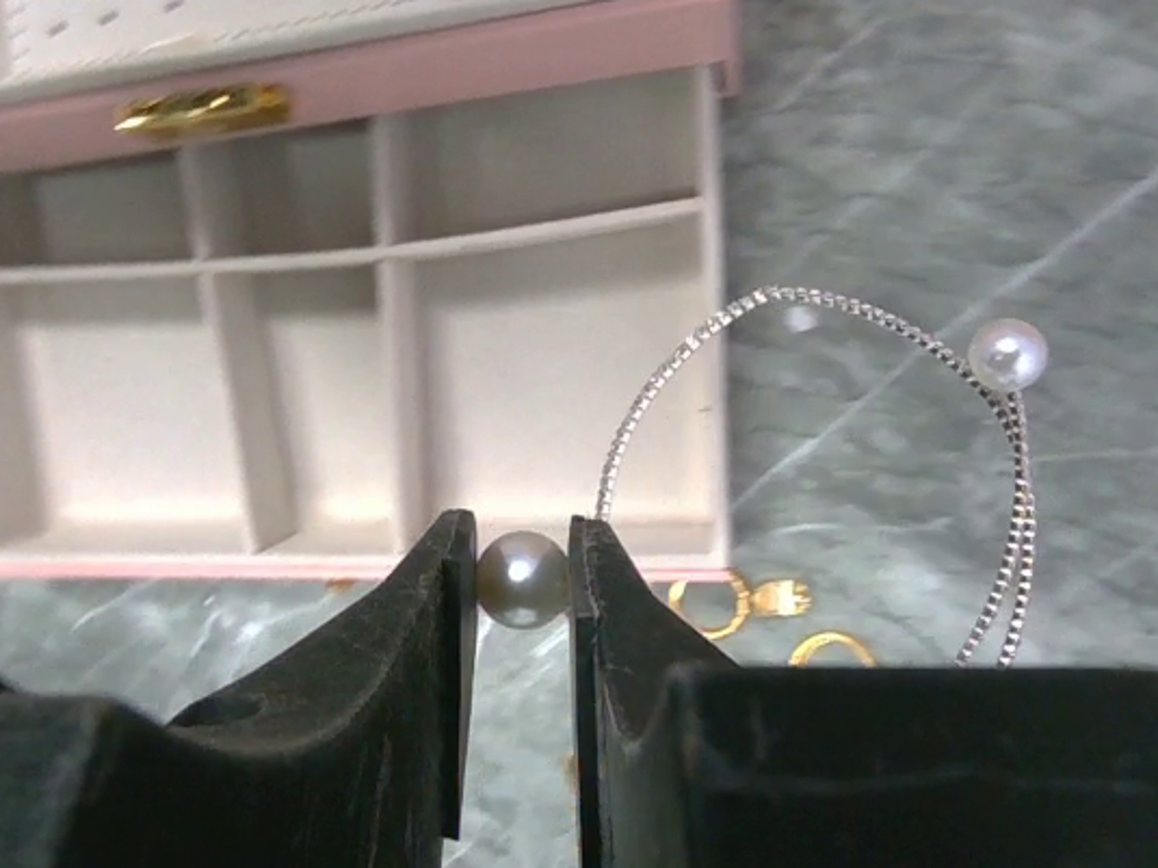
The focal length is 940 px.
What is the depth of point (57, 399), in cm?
28.7
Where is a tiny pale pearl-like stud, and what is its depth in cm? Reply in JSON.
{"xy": [524, 579], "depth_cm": 15.9}
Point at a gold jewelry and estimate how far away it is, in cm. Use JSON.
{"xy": [819, 641], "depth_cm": 25.7}
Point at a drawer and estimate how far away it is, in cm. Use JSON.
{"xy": [314, 334], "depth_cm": 26.9}
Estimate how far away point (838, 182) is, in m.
0.245
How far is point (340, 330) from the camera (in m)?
0.267
